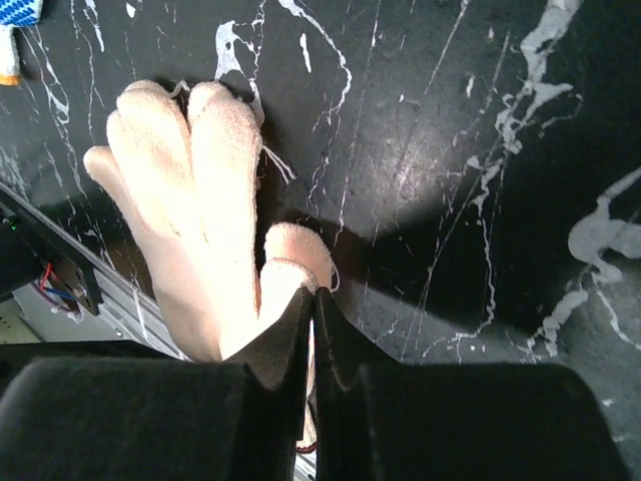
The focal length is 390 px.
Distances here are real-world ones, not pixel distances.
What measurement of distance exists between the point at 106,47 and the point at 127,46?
1.8 centimetres

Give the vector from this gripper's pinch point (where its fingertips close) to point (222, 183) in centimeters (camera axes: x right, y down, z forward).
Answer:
(-3.6, -4.3, 0.3)

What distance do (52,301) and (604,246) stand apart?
54.4 centimetres

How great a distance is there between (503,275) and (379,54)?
73mm

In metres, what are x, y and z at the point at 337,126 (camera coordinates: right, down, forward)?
(0.005, -0.038, 0.127)

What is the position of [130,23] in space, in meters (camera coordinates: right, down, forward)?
(-0.080, -0.093, 0.164)

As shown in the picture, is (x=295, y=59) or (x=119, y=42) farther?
(x=119, y=42)

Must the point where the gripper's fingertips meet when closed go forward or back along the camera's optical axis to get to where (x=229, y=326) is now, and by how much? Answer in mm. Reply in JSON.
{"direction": "forward", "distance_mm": 55}

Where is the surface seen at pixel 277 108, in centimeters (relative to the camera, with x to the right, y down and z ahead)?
(-1.5, -4.8, 13.8)

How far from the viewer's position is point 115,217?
0.266 m

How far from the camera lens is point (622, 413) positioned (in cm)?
11.4

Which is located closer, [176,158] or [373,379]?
[373,379]

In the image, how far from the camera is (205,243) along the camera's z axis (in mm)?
183

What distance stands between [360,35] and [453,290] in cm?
8.3

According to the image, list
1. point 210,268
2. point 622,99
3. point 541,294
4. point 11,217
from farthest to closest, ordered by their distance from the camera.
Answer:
point 11,217
point 210,268
point 541,294
point 622,99

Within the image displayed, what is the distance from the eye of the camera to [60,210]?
327 millimetres

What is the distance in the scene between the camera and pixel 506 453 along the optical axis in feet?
0.094

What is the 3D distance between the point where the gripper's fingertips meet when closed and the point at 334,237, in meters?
0.024

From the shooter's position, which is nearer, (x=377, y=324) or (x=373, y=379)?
(x=373, y=379)

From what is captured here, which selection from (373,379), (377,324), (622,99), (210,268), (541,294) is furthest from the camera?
(210,268)

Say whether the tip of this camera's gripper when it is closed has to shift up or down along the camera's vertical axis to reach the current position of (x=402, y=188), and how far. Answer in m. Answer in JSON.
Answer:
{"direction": "up", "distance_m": 0.037}

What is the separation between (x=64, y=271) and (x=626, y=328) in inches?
16.37

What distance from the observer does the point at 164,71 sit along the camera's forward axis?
0.542ft

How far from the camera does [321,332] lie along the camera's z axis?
97 mm

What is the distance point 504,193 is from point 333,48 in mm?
64

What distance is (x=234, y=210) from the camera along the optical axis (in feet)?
0.518

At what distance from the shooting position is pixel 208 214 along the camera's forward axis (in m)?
0.167
